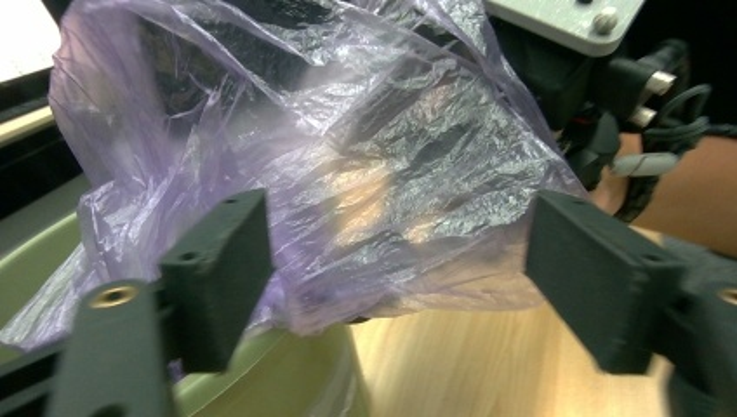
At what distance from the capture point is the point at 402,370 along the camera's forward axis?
1.075ft

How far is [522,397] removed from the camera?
0.944ft

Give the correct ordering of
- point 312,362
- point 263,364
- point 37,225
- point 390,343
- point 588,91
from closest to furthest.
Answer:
point 588,91 → point 263,364 → point 312,362 → point 390,343 → point 37,225

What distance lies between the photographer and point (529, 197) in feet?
0.325

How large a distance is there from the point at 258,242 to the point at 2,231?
2.101 metres

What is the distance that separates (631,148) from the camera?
0.538ft

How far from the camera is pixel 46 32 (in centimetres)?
159.3

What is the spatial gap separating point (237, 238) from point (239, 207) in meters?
0.012

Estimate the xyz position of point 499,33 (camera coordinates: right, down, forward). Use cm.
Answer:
(4.2, -5.7, 12.2)

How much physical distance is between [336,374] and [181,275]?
175 mm

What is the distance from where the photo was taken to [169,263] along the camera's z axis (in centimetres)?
6.4

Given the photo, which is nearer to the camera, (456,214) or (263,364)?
(456,214)

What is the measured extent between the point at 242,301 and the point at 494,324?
313 millimetres

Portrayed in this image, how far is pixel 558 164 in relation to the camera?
10.2 centimetres

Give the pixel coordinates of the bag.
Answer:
(348, 146)

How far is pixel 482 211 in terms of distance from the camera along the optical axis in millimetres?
98

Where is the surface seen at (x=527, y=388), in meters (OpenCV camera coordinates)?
(0.124, 0.140, 0.293)

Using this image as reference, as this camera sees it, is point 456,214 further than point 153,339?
Yes
